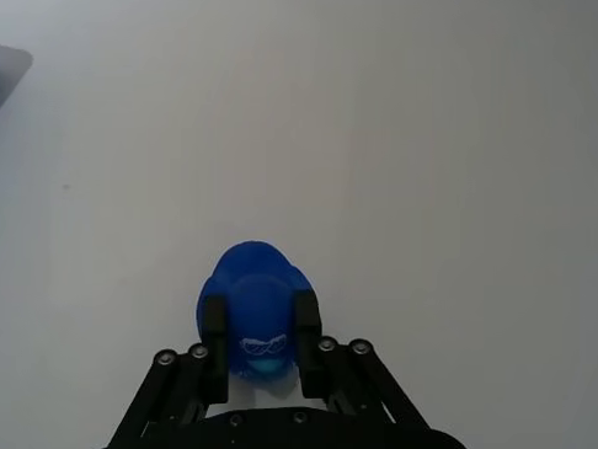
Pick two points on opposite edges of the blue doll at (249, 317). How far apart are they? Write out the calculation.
Real size ≈ 4.7 cm
Endpoints: (235, 373), (268, 244)
Size in pixels = √((268 − 235)² + (373 − 244)²) = 133 px
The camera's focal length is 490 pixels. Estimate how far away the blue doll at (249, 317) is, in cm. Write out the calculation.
Depth = focal length × real size / size in pixels = 490 × 4.7 / 133 = 17.3 cm
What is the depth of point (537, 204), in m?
0.242
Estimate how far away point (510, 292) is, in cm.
21.2
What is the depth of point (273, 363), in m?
0.164
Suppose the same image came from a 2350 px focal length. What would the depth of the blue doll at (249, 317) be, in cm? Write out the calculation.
Depth = focal length × real size / size in pixels = 2350 × 4.7 / 133 = 83.0 cm
